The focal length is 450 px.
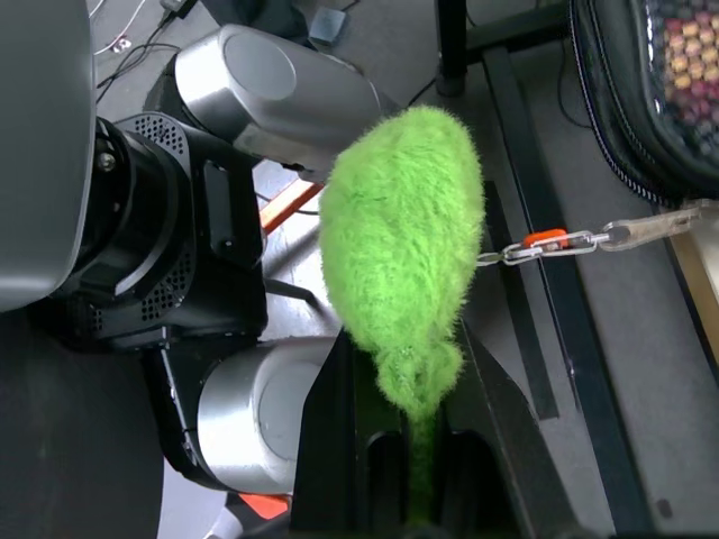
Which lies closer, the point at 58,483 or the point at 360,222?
the point at 360,222

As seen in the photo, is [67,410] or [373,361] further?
[67,410]

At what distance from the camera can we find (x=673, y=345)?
2.404ft

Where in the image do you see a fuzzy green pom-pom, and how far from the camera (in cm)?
(398, 257), 6.5 cm

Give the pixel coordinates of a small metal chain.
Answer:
[562, 241]

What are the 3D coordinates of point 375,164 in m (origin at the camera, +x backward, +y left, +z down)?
(-0.068, -0.003, -0.016)

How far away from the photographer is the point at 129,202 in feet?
0.50

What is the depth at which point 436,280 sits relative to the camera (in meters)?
0.07

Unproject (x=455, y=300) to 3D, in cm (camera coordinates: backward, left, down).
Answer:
(-6.8, -1.5, 0.5)

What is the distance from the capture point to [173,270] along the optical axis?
0.568 ft

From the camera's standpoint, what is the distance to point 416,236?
66mm

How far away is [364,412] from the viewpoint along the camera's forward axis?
0.06m

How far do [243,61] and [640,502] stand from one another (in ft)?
2.76

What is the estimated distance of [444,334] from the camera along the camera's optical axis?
0.223 feet

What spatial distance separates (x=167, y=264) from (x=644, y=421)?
0.81 m

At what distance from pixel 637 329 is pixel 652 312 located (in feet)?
0.13

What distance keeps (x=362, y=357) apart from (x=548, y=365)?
0.81 meters

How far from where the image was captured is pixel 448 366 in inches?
2.61

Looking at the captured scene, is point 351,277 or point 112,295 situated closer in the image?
point 351,277
